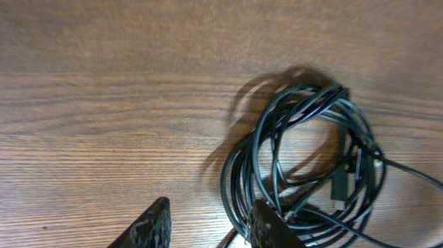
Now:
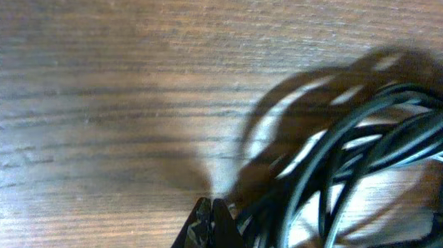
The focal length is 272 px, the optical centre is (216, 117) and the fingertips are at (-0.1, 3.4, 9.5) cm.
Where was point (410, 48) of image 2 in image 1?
[307, 67]
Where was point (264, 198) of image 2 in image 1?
[244, 141]
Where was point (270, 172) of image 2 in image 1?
[248, 128]
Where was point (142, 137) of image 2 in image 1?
[185, 106]
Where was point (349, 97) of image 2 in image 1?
[282, 90]
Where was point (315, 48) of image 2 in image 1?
[264, 66]
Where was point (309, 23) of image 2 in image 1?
[260, 55]
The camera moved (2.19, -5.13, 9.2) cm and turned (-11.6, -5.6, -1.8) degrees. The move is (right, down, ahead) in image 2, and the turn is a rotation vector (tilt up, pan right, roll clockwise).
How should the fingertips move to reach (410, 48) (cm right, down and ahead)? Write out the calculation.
Match in image 1: (307, 67)
Lens distortion: small
Without the rotation = (307, 67) rotated by (11.6, 5.6, 1.8) degrees = (347, 7)
Shift in x = 347 - 410 = -63 px
Pixels from centre = 347 - 216 = 131 px
Depth = (focal length * move right - pixels from centre * move ahead) / shift = (272 * 2.19 - 131 * 9.2) / (-63) = (595.68 - 1205.2) / (-63) = -609.52 / (-63) = 9.7 cm
Right of the camera = (x - centre x) * depth / focal length = (410 - 216) * 9.7 / 272 = 6.9 cm
Down from the camera = (y - centre y) * depth / focal length = (48 - 117) * 9.7 / 272 = -2.5 cm
From the fingertips = (right, down, depth) - fingertips = (6.9, -2.5, 9.7) - (-0.1, 3.4, 9.5) = (7.0, -5.9, 0.2) cm
Between the fingers? no
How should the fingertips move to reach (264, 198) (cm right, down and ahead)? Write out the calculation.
Match in image 1: (244, 141)
Lens distortion: small
Without the rotation = (244, 141) rotated by (11.6, 5.6, 1.8) degrees = (272, 87)
Shift in y = 87 - 198 = -111 px
Pixels from centre = 87 - 117 = -30 px
Depth = (focal length * move down - pixels from centre * move ahead) / shift = (272 * (-5.13) - (-30) * 9.2) / (-111) = (-1395.36 - (-276)) / (-111) = -1119.36 / (-111) = 10.1 cm
Right of the camera = (x - centre x) * depth / focal length = (264 - 216) * 10.1 / 272 = 1.8 cm
Down from the camera = (y - centre y) * depth / focal length = (198 - 117) * 10.1 / 272 = 3.0 cm
From the fingertips = (right, down, depth) - fingertips = (1.8, 3.0, 10.1) - (-0.1, 3.4, 9.5) = (1.9, -0.4, 0.6) cm
Between the fingers? maybe
